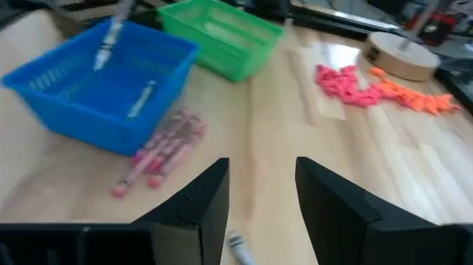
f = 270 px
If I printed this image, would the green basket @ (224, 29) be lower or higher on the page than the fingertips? Higher.
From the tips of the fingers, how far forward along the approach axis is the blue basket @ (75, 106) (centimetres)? Roughly 9.5 cm.
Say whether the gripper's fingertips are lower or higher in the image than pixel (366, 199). Higher.
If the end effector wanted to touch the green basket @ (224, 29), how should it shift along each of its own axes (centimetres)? 3.9 cm left / 4.1 cm up / 36.8 cm forward.
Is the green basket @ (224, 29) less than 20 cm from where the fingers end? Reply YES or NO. NO.
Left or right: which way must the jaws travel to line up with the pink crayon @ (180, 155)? Left.
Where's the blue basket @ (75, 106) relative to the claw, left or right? Left.
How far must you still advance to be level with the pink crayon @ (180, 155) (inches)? Roughly 5.1 in.
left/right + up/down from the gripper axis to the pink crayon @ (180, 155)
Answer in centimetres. 6.8 cm left / 6.4 cm down.
